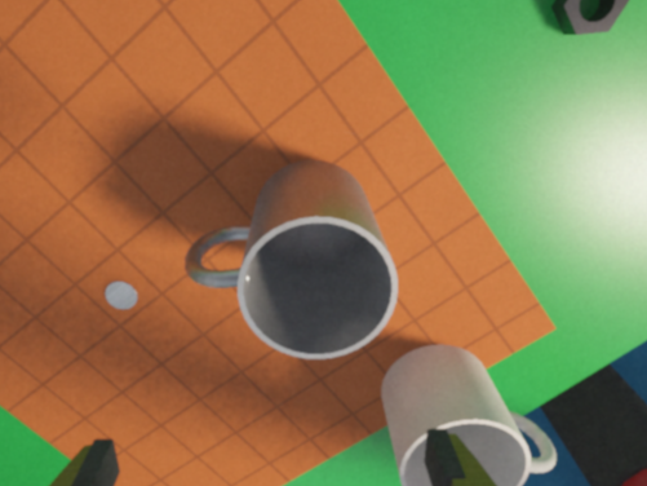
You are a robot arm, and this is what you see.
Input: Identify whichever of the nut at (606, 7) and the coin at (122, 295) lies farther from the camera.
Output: The coin.
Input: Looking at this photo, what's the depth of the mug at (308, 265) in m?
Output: About 0.373 m.
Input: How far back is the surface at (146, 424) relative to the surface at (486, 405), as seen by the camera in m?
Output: About 0.082 m.
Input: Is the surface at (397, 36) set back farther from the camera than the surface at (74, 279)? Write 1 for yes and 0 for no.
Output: 0
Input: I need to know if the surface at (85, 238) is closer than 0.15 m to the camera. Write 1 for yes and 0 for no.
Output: 0
